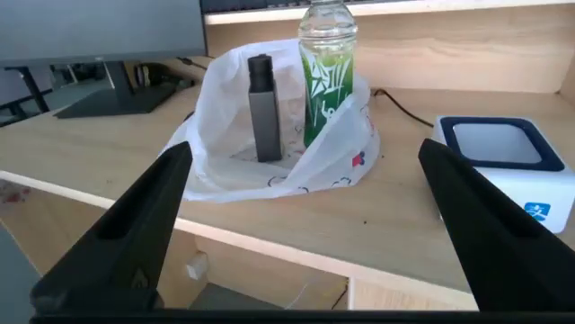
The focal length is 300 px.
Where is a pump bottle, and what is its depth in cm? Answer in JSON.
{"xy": [261, 113], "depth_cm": 39.4}
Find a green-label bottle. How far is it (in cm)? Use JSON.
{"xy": [328, 76], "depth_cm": 34.0}
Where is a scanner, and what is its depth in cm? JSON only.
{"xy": [499, 166], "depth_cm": 28.1}
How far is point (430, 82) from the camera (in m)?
0.652
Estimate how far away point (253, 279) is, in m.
1.297
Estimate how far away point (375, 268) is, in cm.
28.0
